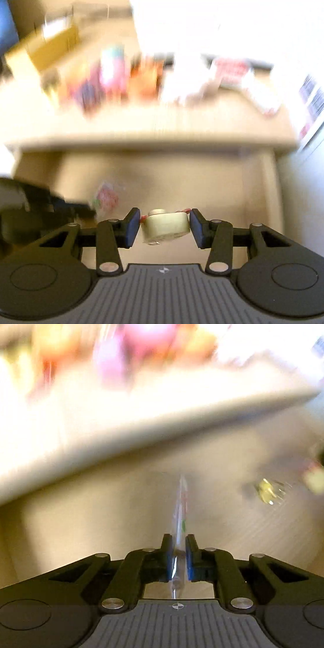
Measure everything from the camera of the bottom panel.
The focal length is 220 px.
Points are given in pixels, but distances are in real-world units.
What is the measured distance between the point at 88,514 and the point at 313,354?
376 mm

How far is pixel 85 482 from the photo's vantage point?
0.798ft

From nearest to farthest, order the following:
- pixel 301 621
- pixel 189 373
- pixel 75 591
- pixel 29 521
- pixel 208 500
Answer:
pixel 301 621
pixel 75 591
pixel 189 373
pixel 29 521
pixel 208 500

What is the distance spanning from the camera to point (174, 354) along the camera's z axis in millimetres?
183

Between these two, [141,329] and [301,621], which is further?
[141,329]

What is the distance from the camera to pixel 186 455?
28.3 cm

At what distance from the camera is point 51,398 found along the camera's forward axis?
13.7 cm

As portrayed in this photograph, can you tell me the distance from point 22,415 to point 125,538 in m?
0.155

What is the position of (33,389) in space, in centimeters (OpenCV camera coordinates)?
(-10.3, -7.6, 13.9)

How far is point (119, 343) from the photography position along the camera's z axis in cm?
13.3

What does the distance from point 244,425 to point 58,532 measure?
31.4cm

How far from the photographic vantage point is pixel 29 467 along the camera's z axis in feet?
0.380

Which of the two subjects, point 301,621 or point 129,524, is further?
point 129,524

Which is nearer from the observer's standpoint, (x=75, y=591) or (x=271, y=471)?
(x=75, y=591)

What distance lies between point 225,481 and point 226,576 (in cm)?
21.2

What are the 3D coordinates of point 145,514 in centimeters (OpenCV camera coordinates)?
(-1.8, 3.2, 23.8)

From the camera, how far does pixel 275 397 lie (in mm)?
197

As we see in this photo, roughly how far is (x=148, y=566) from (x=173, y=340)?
187 mm

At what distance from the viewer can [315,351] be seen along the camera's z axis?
0.701 ft

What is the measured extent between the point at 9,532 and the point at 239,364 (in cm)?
31.3

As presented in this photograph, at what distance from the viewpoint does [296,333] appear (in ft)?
0.741

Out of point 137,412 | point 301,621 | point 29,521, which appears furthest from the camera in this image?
point 29,521

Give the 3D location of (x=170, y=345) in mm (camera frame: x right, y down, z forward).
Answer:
(6, -129, 172)
